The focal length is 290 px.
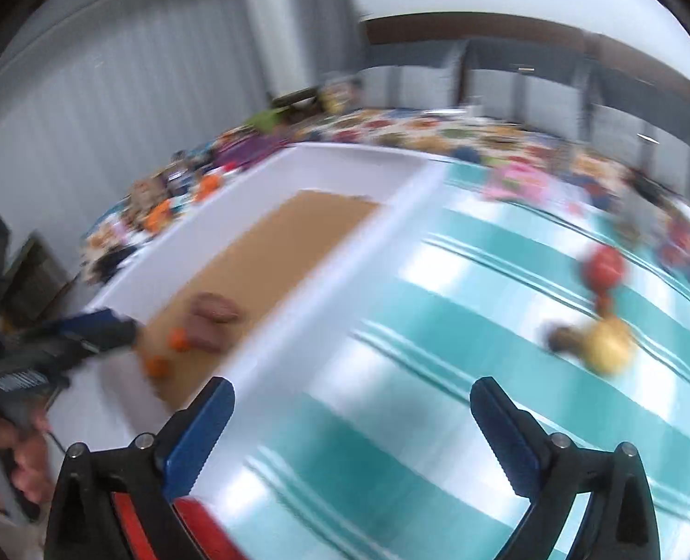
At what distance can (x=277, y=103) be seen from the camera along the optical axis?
48.33 inches

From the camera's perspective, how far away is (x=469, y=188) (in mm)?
470

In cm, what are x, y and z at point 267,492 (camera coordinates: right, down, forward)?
(-7.1, 18.9, 19.6)

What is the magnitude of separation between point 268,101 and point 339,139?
234.2cm

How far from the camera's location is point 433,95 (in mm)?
1095

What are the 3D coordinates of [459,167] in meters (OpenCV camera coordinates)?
(0.238, -0.238, 0.532)

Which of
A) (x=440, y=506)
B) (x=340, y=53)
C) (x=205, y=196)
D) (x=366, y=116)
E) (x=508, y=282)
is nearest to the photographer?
(x=440, y=506)

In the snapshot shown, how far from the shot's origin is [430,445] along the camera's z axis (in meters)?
0.206

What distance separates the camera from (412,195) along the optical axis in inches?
11.54

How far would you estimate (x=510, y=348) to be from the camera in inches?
9.89

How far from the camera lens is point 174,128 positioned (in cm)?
208.3

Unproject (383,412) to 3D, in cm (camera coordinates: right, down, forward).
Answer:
(3.5, 11.9, 23.7)

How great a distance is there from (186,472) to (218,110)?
10.371 feet

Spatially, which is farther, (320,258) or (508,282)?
(320,258)

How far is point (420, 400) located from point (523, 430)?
0.186 m

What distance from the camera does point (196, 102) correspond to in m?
2.104

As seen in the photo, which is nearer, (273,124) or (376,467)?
(376,467)

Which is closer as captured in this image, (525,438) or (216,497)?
(525,438)

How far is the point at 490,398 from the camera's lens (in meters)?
0.087

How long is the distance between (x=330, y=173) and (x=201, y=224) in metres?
0.244

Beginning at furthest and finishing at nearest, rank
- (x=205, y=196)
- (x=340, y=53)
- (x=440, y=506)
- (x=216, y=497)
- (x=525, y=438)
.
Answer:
(x=340, y=53) > (x=205, y=196) > (x=216, y=497) > (x=440, y=506) > (x=525, y=438)

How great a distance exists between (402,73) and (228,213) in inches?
48.09

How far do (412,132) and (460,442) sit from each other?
1.038 m
